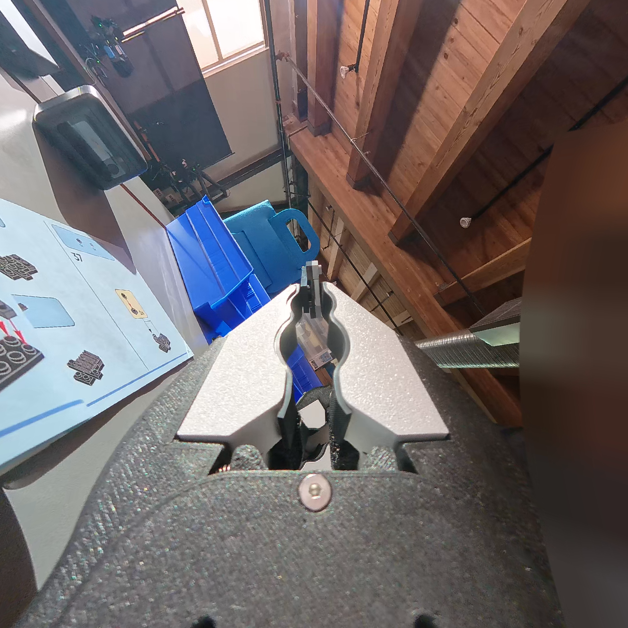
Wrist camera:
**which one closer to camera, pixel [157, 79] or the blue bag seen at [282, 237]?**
the blue bag seen at [282, 237]

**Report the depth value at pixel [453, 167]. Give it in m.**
2.66 metres

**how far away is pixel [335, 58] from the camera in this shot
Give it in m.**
3.57 metres

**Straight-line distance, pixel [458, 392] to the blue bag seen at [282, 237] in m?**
0.77 metres

